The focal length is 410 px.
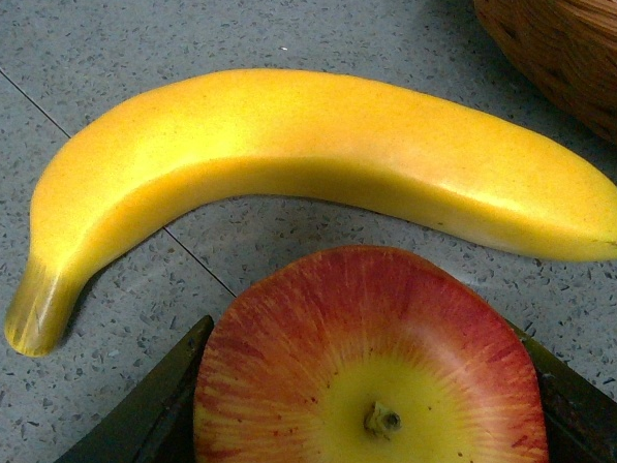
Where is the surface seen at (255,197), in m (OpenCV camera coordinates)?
(-0.020, -0.012, 0.154)

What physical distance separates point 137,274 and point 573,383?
130 mm

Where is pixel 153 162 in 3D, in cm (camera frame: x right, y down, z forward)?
(-4.7, -2.1, 12.4)

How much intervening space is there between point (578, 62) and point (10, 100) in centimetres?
22.1

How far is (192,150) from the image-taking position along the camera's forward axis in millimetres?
124

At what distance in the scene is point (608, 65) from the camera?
117 mm

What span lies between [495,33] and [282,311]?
165 mm

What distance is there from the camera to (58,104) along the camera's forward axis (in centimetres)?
17.7

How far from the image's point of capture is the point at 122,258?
14.7cm

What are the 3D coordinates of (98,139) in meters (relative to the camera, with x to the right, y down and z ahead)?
(-0.065, -0.029, 0.127)

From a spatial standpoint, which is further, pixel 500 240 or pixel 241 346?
pixel 500 240

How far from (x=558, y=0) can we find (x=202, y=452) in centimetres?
13.5

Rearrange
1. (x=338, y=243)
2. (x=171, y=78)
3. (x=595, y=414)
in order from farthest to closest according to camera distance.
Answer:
(x=171, y=78)
(x=338, y=243)
(x=595, y=414)

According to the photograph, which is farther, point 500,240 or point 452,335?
point 500,240

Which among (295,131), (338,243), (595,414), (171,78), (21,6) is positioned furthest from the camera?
(21,6)

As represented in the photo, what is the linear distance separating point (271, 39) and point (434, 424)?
0.573 feet

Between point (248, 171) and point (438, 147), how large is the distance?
0.188 feet

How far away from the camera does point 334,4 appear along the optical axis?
0.644 ft

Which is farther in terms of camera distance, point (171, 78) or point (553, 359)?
point (171, 78)

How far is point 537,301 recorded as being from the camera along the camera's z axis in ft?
0.453

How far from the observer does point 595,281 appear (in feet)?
0.460

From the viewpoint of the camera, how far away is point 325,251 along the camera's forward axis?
7.4 cm

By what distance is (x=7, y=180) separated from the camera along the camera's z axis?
0.162m
